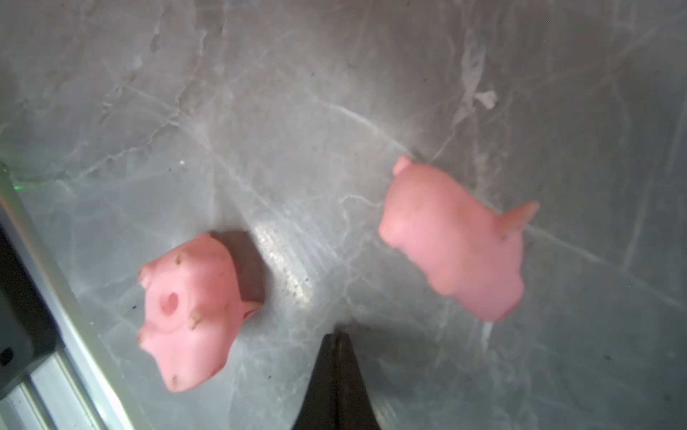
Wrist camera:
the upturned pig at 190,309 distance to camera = 8 centimetres
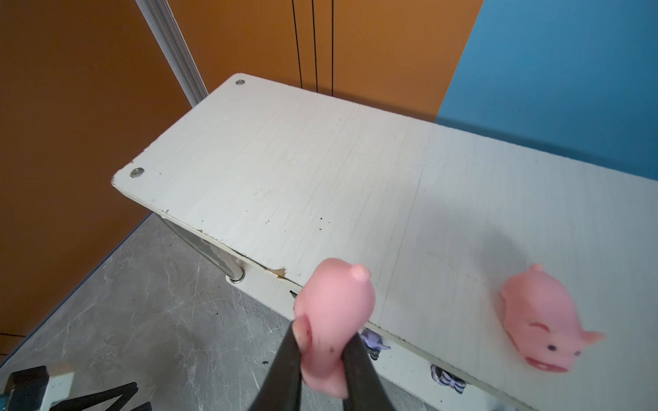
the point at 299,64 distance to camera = 46 centimetres
